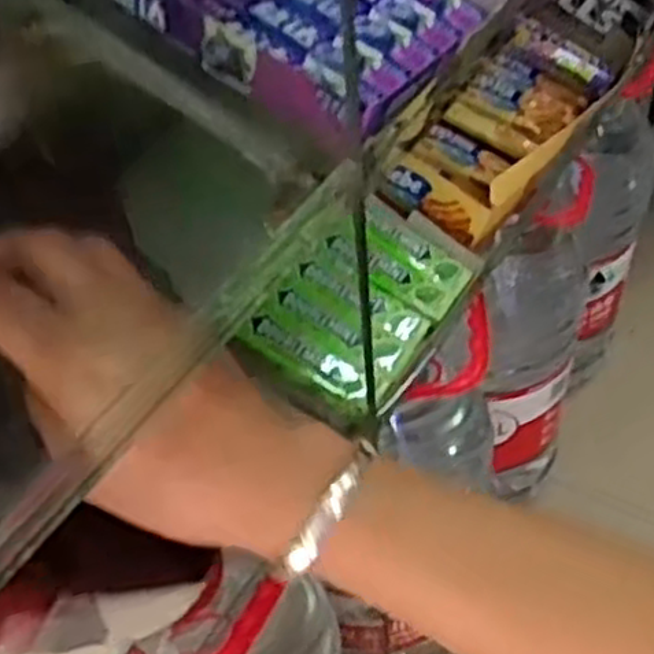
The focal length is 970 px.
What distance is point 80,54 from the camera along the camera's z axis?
13.85 inches

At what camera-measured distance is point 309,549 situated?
1.100 ft

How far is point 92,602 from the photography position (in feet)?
1.247

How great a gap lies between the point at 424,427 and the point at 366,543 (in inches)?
9.95

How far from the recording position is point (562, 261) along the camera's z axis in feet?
2.247

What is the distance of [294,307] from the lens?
459 millimetres

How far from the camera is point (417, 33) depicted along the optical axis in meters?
0.364

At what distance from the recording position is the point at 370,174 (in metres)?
0.328

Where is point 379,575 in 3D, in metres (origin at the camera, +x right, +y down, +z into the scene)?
(0.018, 0.084, 0.322)

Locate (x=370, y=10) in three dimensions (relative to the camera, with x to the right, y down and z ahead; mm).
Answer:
(18, -116, 368)

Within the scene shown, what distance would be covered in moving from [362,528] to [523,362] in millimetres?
402

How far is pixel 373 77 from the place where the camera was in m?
0.340

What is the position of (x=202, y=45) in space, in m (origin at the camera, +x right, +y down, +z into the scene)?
(-0.038, -0.089, 0.325)

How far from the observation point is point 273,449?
1.163 feet
